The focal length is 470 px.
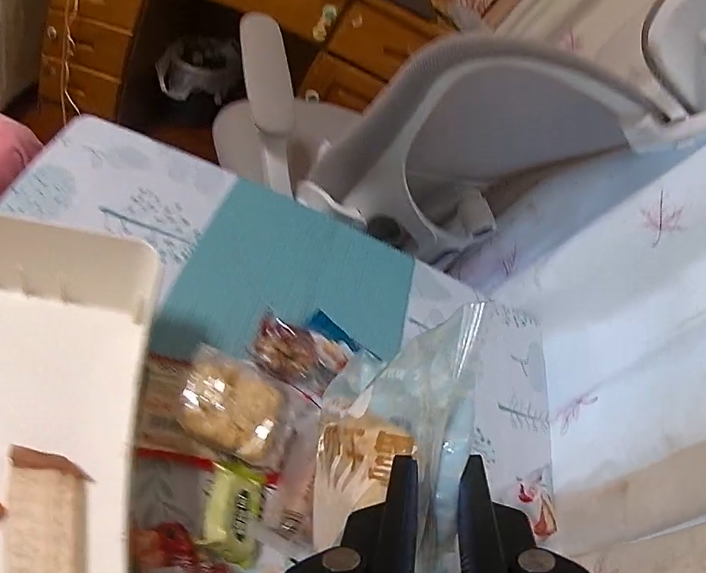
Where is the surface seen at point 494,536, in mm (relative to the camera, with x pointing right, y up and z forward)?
(26, -46, 76)

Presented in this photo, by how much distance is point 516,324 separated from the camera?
1.944 ft

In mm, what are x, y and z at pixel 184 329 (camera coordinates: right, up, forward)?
(-146, -33, 387)

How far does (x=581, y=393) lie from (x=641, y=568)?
234 mm

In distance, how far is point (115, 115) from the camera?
122.2 centimetres

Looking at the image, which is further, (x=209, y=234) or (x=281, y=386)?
(x=209, y=234)

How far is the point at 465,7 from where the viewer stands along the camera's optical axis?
1156 mm

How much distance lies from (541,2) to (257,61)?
0.676m

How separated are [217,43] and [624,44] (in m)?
1.268

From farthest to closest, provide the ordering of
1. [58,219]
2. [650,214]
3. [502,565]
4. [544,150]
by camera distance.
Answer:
1. [544,150]
2. [650,214]
3. [58,219]
4. [502,565]

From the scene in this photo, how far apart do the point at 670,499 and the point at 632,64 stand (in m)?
0.706

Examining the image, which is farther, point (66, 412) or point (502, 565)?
point (66, 412)

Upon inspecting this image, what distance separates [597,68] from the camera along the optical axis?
0.366 metres

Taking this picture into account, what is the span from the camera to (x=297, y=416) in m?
0.356

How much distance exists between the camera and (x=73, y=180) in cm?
41.4

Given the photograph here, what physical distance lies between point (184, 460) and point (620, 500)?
393mm

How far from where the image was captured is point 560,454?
0.480 meters

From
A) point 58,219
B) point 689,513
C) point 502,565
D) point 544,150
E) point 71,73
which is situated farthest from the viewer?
point 71,73

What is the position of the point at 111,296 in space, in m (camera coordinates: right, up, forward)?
(-0.199, -0.002, 0.348)

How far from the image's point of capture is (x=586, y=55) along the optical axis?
76.4cm

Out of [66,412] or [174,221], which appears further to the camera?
[174,221]

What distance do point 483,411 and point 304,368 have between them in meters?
0.215

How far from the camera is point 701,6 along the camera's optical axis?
29.0 cm
